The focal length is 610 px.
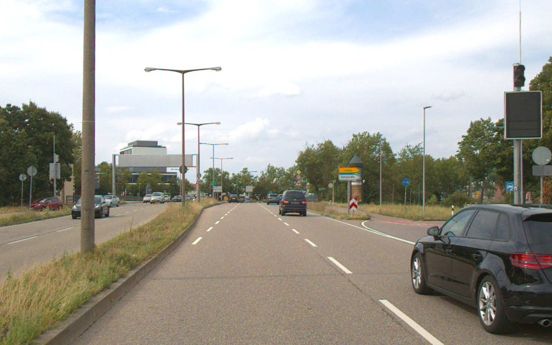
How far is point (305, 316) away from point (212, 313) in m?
1.18

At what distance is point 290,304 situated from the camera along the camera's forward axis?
8322 mm

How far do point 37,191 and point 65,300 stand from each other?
238 feet

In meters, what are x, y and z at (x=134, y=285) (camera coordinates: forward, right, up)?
(9.38, -2.21, -1.69)

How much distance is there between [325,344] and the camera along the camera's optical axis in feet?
20.1

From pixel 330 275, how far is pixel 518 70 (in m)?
15.3

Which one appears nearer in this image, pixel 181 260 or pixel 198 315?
pixel 198 315

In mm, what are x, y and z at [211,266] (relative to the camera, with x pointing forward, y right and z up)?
(12310, -1320, -1828)

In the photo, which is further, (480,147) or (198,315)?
(480,147)

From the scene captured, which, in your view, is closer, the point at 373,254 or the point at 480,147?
the point at 373,254

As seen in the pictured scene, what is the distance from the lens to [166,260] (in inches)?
519

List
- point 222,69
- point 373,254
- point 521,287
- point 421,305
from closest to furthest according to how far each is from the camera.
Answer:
point 521,287, point 421,305, point 373,254, point 222,69

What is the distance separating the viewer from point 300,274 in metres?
11.2

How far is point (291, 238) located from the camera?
20340 millimetres

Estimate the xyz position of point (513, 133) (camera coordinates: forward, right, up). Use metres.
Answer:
(23.29, 8.87, 1.38)

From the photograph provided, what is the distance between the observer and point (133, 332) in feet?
21.3

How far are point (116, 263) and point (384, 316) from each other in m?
4.24

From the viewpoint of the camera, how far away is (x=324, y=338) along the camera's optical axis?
639cm

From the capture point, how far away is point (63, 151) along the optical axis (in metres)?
76.6

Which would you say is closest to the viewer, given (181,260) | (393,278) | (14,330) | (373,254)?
(14,330)

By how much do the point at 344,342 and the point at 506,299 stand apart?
71.8 inches

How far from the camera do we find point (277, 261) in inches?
527

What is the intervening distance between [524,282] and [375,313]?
2.14 m
